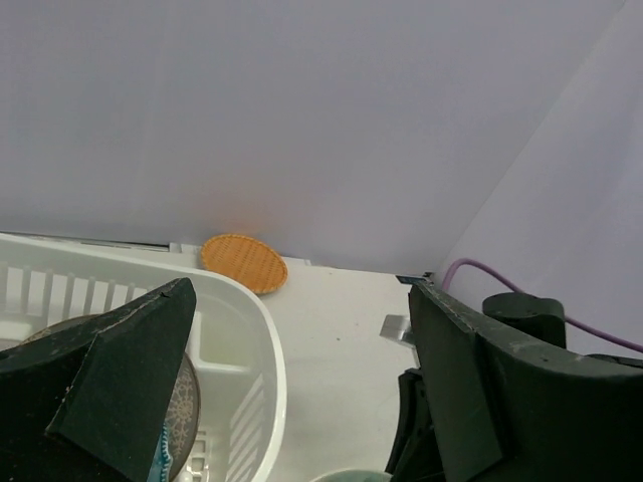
<question>Tell me the distance between the camera and the spot at x=274, y=272.
(a) 1.25 meters
(b) 0.81 meters</question>
<answer>(b)</answer>
<question>Find the distance between the spot at x=134, y=387 and the camera.
(a) 0.31 meters
(b) 0.18 meters
(c) 0.10 meters
(d) 0.54 meters</question>
<answer>(c)</answer>
<question>Quick one: the spot at x=65, y=44 or the spot at x=91, y=413, which is farther out from the camera?
(a) the spot at x=65, y=44
(b) the spot at x=91, y=413</question>
<answer>(a)</answer>
<question>Please report the distance between the lens and the spot at x=84, y=35.
(a) 0.28 meters
(b) 0.54 meters</question>
<answer>(b)</answer>
<question>Depth to the spot at x=119, y=265, please.
(a) 0.77 meters
(b) 0.46 meters</question>
<answer>(b)</answer>
<question>How far away from the viewer does the spot at x=479, y=155 sit?
(a) 0.92 meters
(b) 1.80 meters</question>
<answer>(a)</answer>
